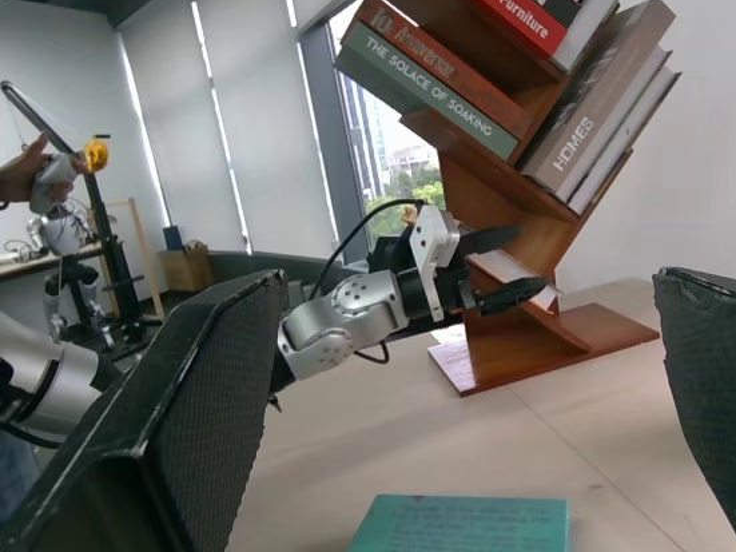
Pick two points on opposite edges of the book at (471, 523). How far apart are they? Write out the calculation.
Physical span ≈ 14.9 cm
Edges: (362, 523), (569, 523)
Apparent span = 569 − 362 = 207 px
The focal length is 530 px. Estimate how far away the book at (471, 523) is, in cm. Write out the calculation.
Distance = focal length × physical span / apparent span = 530 × 14.9 / 207 = 38.1 cm
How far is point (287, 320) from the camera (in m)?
0.459
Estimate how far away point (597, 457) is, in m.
0.426
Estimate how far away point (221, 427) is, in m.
0.072
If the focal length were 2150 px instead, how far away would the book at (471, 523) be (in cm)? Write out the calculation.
Distance = focal length × physical span / apparent span = 2150 × 14.9 / 207 = 154.8 cm
